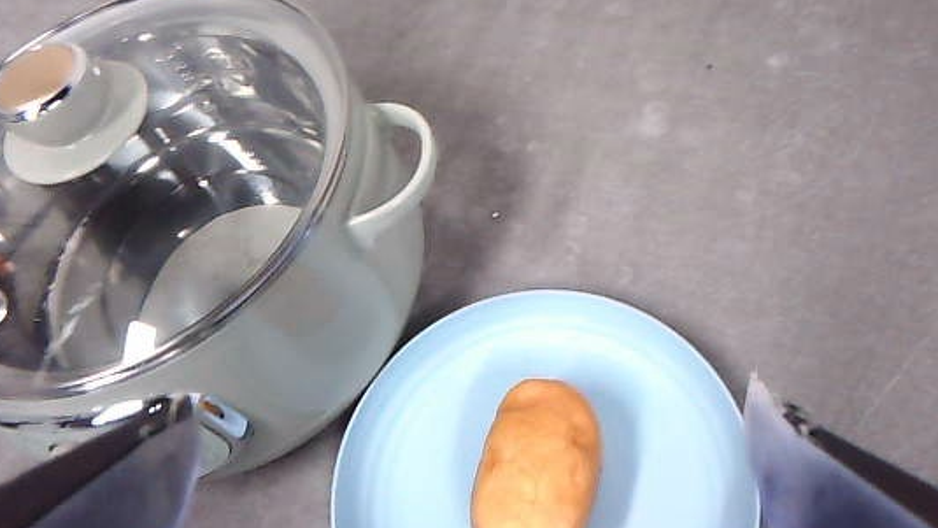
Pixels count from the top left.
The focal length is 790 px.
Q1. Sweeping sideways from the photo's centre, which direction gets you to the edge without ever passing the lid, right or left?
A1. right

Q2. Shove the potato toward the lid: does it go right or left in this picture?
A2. left

